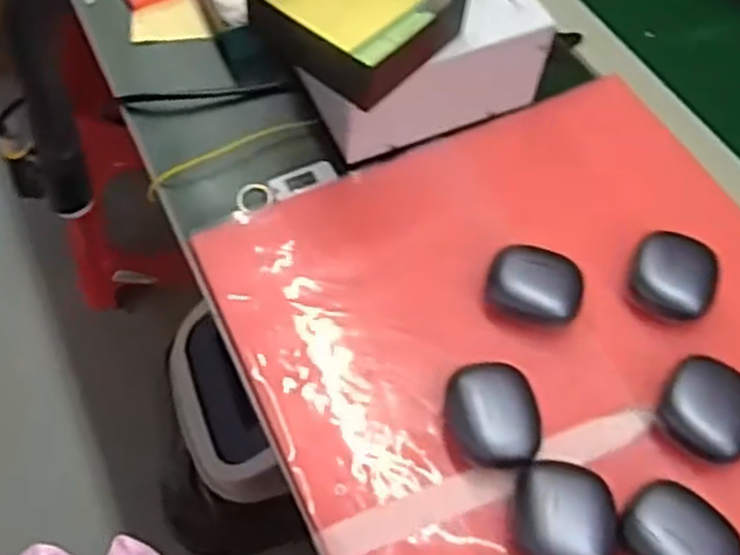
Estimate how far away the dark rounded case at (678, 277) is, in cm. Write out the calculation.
Endpoints: (626, 276), (719, 276)
True size ≈ 5.7 cm
Size in the image = 719 - 626 = 93 px
Focal length ≈ 800 px
Distance = focal length * true size / size in the image = 800 * 5.7 / 93 = 49.0 cm
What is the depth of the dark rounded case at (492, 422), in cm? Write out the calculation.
Endpoints: (491, 362), (491, 469)
True size ≈ 6.0 cm
Size in the image = 469 - 362 = 107 px
Distance = focal length * true size / size in the image = 800 * 6.0 / 107 = 44.9 cm
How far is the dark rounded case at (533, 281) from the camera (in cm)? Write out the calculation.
Endpoints: (484, 286), (584, 286)
True size ≈ 6.2 cm
Size in the image = 584 - 484 = 100 px
Distance = focal length * true size / size in the image = 800 * 6.2 / 100 = 49.6 cm
